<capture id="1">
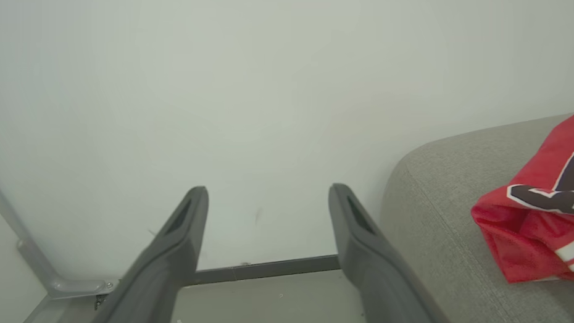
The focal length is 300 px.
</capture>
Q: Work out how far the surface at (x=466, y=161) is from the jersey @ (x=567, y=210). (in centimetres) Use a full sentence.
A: Between the surface at (x=466, y=161) and the jersey @ (x=567, y=210), the distance is 20.2 cm.
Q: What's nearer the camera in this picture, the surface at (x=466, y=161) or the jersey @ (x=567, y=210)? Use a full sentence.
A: Of the surface at (x=466, y=161) and the jersey @ (x=567, y=210), the one in front from the camera's view is the jersey @ (x=567, y=210).
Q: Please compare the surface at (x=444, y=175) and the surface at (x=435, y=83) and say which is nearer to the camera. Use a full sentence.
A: In the comparison between the surface at (x=444, y=175) and the surface at (x=435, y=83), the closer to the camera is the surface at (x=444, y=175).
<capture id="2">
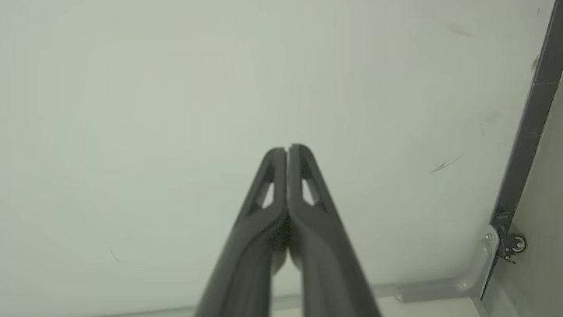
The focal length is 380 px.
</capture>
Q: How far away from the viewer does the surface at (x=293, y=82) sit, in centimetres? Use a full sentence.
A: Looking through the camera, the surface at (x=293, y=82) is about 58.4 cm away.
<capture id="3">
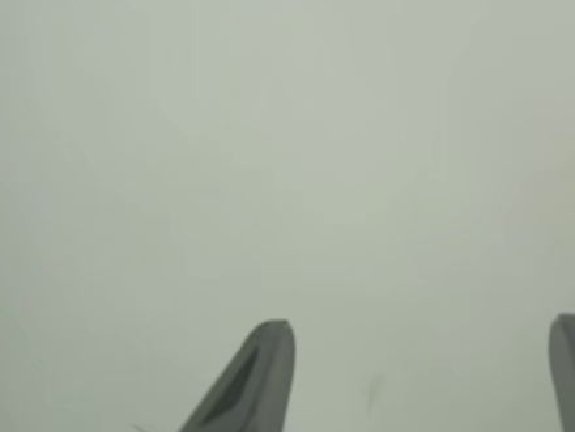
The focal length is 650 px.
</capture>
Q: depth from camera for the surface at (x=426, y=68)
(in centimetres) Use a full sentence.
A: The surface at (x=426, y=68) lies at roughly 50.1 cm from the camera.
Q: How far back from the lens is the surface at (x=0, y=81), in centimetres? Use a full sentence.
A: From where the picture was taken, the surface at (x=0, y=81) is about 59.0 cm away.
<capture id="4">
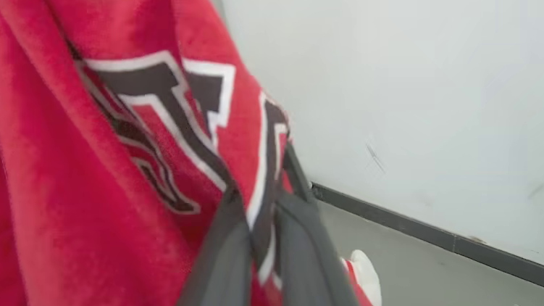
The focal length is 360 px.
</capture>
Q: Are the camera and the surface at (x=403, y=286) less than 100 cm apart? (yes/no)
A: yes
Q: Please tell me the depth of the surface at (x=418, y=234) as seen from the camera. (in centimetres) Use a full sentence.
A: The depth of the surface at (x=418, y=234) is 75.3 cm.
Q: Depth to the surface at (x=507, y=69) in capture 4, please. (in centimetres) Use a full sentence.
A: The distance between the camera and the surface at (x=507, y=69) in capture 4 comes out to 49.1 cm.
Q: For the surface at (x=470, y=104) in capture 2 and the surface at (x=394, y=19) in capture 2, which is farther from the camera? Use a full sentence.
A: Of the surface at (x=470, y=104) in capture 2 and the surface at (x=394, y=19) in capture 2, the one farther from the camera is the surface at (x=470, y=104) in capture 2.
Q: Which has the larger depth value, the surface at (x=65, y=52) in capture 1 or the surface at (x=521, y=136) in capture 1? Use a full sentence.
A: Comparing how far the surface at (x=65, y=52) in capture 1 and the surface at (x=521, y=136) in capture 1 are from the camera, the farther is the surface at (x=65, y=52) in capture 1.
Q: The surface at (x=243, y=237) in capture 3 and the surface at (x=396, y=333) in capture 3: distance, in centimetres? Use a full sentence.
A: The direct distance between the surface at (x=243, y=237) in capture 3 and the surface at (x=396, y=333) in capture 3 works out to 16.7 cm.
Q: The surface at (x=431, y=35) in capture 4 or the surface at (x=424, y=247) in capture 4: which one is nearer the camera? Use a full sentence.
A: Of the surface at (x=431, y=35) in capture 4 and the surface at (x=424, y=247) in capture 4, the lower depth value goes to the surface at (x=431, y=35) in capture 4.
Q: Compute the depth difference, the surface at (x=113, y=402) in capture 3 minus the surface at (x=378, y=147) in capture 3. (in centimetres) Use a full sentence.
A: Subtracting the depth of the surface at (x=378, y=147) in capture 3 from that of the surface at (x=113, y=402) in capture 3 gives 17.7 cm.
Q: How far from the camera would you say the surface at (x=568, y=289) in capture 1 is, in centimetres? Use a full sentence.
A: The image puts the surface at (x=568, y=289) in capture 1 at a depth of 23.9 cm.
